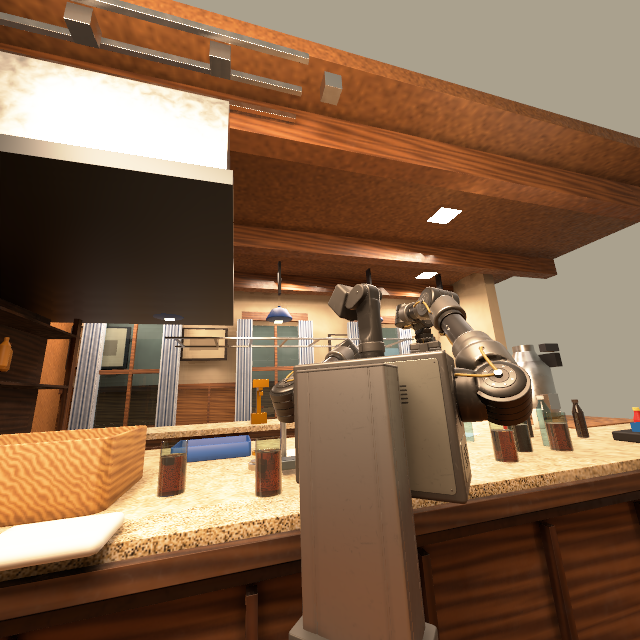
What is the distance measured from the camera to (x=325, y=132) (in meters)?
2.000

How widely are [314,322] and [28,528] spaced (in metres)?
4.625

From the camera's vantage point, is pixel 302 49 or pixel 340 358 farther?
pixel 302 49

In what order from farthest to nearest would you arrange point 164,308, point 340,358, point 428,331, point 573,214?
1. point 573,214
2. point 164,308
3. point 428,331
4. point 340,358

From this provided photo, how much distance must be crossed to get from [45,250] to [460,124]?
297.5cm

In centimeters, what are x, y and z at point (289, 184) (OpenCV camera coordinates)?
(-28.5, -126.6, 274.5)

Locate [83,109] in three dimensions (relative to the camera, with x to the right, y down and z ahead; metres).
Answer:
(-1.014, -0.903, 1.260)

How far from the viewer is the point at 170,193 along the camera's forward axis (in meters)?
1.382

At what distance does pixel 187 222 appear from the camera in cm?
161.5

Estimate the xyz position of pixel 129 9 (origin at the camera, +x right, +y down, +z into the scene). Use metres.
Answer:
(-0.862, -1.405, 1.330)

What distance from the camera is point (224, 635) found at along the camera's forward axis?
0.765 m

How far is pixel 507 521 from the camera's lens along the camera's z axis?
100.7 centimetres

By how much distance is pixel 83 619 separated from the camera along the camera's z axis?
26.18 inches

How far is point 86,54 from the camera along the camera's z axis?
165.0cm

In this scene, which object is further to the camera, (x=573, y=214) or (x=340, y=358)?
(x=573, y=214)

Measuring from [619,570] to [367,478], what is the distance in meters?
1.457

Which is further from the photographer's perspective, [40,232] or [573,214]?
[573,214]

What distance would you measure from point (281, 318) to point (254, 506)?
291.2 centimetres

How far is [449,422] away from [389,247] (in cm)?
348.4

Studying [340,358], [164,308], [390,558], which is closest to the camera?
[390,558]

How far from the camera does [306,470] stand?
53.2 cm

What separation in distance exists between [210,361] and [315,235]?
2616 millimetres

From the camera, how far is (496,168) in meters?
2.403
